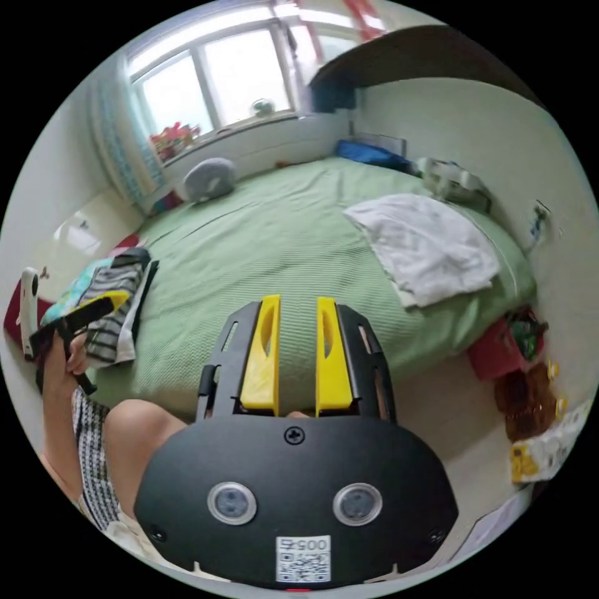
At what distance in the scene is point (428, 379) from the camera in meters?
0.551

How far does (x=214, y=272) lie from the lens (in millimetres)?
426

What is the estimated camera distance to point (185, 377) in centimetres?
27.5

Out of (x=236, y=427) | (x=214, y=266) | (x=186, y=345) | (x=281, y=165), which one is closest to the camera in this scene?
(x=236, y=427)

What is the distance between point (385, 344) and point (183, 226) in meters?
1.066

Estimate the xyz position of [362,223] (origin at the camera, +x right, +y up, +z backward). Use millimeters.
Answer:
(146, 193, -384)

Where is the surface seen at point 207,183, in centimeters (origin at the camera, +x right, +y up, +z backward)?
(-62.8, 79.1, -89.9)

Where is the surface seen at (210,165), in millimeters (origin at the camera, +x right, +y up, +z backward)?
(-579, 873, -810)

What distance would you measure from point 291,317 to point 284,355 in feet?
0.215

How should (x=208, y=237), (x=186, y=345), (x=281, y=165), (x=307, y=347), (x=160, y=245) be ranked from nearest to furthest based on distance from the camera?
(x=307, y=347)
(x=186, y=345)
(x=208, y=237)
(x=160, y=245)
(x=281, y=165)

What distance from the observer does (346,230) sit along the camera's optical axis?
40.6 centimetres

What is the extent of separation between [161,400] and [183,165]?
170.4 cm

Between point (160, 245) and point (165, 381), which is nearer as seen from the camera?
point (165, 381)

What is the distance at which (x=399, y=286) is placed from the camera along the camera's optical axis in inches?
11.24

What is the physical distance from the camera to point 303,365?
0.840ft

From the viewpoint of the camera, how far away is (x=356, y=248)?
368mm

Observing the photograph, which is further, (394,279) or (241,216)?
(241,216)

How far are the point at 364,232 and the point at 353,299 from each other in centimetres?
20.2

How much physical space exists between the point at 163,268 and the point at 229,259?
336 millimetres

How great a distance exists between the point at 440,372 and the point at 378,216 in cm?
65.5

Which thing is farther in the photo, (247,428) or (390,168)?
(390,168)

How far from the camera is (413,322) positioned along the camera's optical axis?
0.853 ft

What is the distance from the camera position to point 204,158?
1.011 metres
